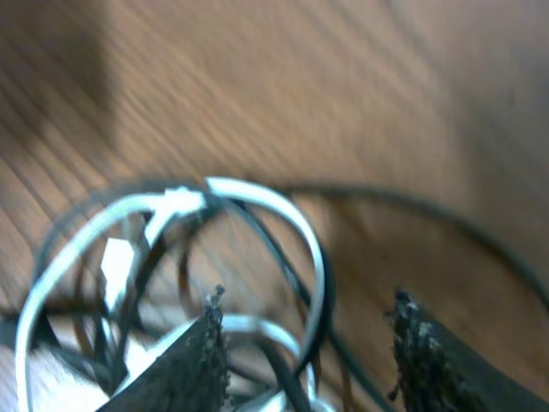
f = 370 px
- Let me know the depth of the spot at (x=134, y=246). Report lengths in centimetres. Round it.
- Approximately 17 cm
- Along the viewing direction, how far away is the spot at (x=1, y=346) (centimetres)? Round it.
- Approximately 17 cm
- Please report the distance between the lens and the spot at (x=451, y=180). Report lengths in centimetres. Round it.
- Approximately 17 cm
- Please report the distance between the lens and the spot at (x=436, y=179). Report lengths in centimetres. Round it.
- Approximately 17 cm
- At what distance from the camera does the spot at (x=90, y=85) appear (centimetres)? Round it.
- Approximately 19 cm
